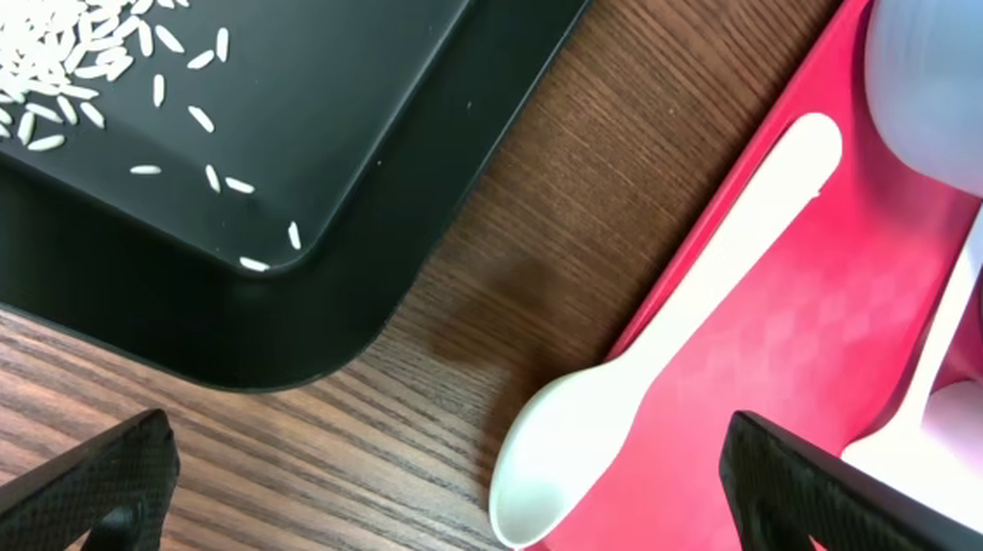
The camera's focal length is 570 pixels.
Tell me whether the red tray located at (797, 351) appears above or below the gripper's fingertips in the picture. In the picture, the red tray located at (797, 351) is above the gripper's fingertips.
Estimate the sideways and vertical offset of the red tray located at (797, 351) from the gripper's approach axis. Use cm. The in-plane displacement from the gripper axis to the red tray located at (797, 351) amounts to 12.8 cm right and 5.6 cm down.
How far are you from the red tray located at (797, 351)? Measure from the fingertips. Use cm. The distance separating the red tray located at (797, 351) from the fingertips is 17.1 cm.
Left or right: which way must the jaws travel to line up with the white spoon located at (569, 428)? The side of the gripper that the white spoon located at (569, 428) is on is the right.
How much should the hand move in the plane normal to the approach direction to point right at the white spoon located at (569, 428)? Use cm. The alignment correction needed for the white spoon located at (569, 428) in gripper coordinates is 3.6 cm right and 5.5 cm down.
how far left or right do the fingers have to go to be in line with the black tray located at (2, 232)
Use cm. The lateral offset of the black tray located at (2, 232) from the gripper fingertips is 8.0 cm left.
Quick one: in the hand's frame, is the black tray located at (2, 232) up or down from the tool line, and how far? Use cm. The up/down offset of the black tray located at (2, 232) from the tool axis, in the tool frame, is 3.0 cm up.
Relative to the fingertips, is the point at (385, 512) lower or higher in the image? In the image, the point at (385, 512) appears lower than the fingertips.
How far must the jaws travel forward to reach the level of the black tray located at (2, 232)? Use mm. For the fingertips to be even with the black tray located at (2, 232), the arm must advance 19 mm.
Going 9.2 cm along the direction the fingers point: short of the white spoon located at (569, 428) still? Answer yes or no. no
